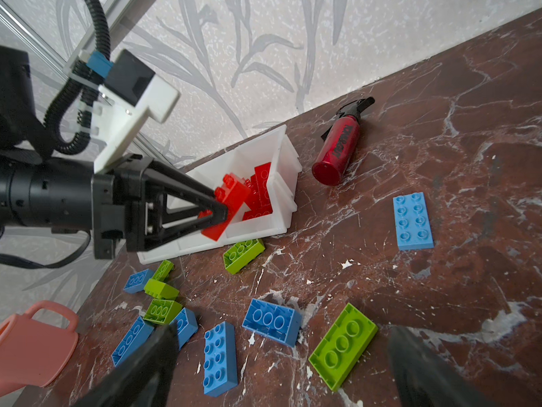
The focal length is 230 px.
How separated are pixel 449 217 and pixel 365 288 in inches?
4.42

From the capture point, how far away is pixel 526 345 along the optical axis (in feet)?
0.502

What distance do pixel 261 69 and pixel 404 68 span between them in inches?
12.72

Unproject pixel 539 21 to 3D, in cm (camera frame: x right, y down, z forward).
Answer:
(39.3, -24.8, 32.2)

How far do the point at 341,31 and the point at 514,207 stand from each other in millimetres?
437

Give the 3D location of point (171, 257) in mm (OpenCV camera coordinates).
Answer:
(-194, 100, 456)

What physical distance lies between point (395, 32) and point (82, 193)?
564 mm

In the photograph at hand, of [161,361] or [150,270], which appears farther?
[150,270]

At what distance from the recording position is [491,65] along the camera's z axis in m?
0.324

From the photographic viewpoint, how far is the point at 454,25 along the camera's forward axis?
41.4 cm

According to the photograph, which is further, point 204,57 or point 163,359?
point 204,57

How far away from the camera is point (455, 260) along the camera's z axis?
20.7 cm

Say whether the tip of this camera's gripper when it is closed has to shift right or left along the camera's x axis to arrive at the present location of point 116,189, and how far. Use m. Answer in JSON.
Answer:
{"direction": "left", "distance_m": 0.119}

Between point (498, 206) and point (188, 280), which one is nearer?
point (498, 206)

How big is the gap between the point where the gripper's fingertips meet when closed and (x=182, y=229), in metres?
0.152

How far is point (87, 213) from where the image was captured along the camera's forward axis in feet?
0.625

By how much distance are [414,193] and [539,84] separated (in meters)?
0.193

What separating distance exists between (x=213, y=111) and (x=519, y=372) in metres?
0.753

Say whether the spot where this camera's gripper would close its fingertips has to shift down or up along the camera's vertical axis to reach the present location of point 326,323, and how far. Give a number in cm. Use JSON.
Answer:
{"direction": "down", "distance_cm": 6.8}

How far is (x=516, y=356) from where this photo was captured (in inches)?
6.02

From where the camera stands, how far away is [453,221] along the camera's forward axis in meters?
0.228

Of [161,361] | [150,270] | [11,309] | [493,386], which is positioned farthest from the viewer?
[11,309]

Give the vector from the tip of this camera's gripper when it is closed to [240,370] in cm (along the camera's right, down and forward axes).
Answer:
(-3.7, 12.7, 16.7)

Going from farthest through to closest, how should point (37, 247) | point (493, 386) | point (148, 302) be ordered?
point (37, 247), point (148, 302), point (493, 386)

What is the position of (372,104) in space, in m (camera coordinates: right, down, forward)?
(0.194, -0.176, 0.430)

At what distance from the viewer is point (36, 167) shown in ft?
0.604

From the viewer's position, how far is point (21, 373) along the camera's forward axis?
1.461 feet
